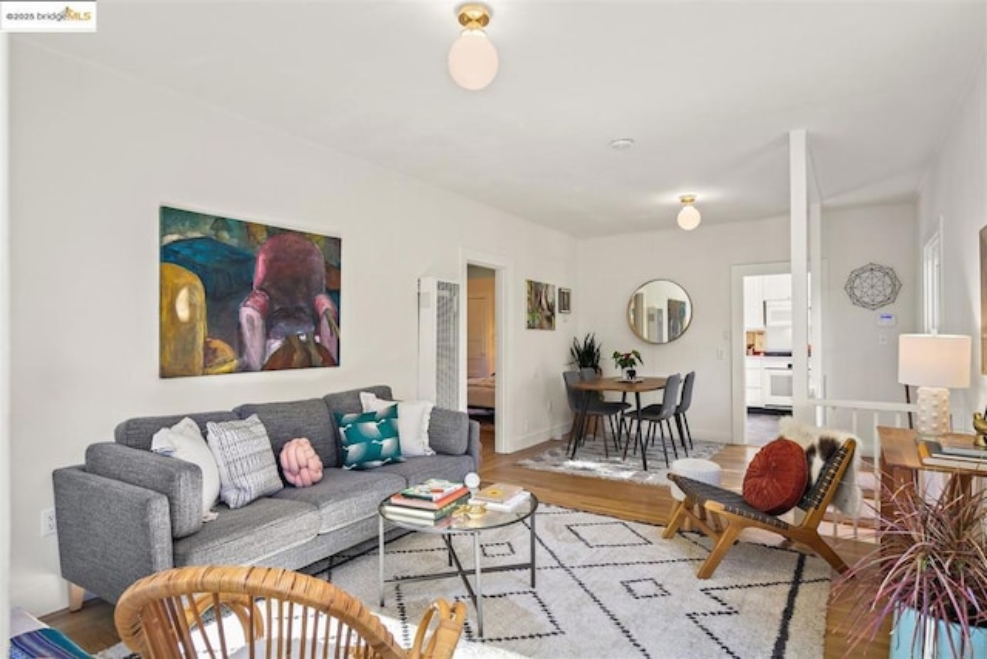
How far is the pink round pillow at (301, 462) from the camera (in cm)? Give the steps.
Endpoints: (302, 437), (302, 487)
True span ≈ 26.1 cm
Apparent span = 487 - 437 = 50 px
Focal length ≈ 580 px
Depth = focal length · true span / apparent span = 580 · 26.1 / 50 = 302.8 cm
